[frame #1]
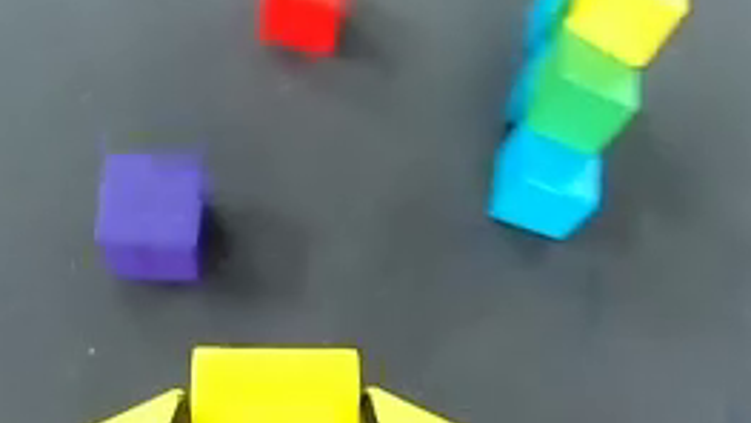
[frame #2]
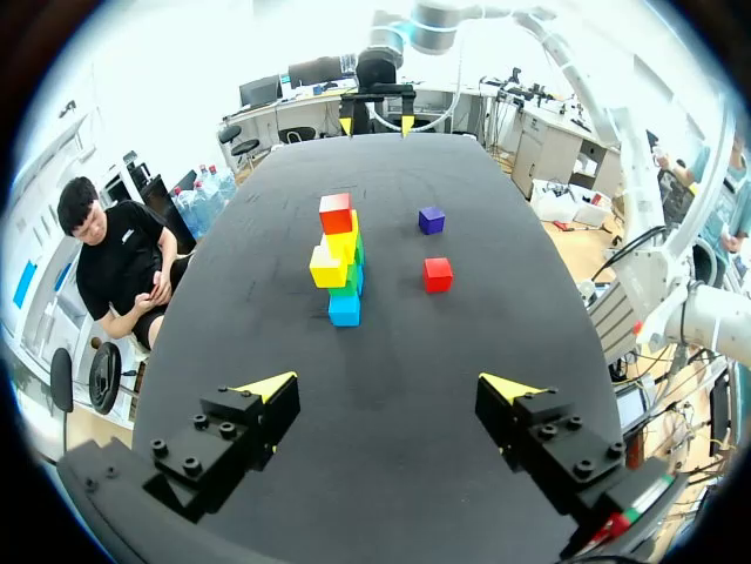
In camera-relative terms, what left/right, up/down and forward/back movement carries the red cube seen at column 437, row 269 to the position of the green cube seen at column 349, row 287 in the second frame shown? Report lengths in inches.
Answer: left 3.9 inches, then down 0.8 inches, then back 1.3 inches
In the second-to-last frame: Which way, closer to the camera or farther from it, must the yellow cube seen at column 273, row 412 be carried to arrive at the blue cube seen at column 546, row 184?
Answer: farther
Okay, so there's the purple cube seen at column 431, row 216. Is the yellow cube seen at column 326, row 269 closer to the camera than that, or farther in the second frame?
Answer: closer
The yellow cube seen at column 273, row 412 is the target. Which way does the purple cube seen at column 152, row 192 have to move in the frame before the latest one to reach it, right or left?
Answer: right
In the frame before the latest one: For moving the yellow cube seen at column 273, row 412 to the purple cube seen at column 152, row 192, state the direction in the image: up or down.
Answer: up
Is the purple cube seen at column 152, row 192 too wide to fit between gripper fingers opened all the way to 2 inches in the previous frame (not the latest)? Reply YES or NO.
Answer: NO
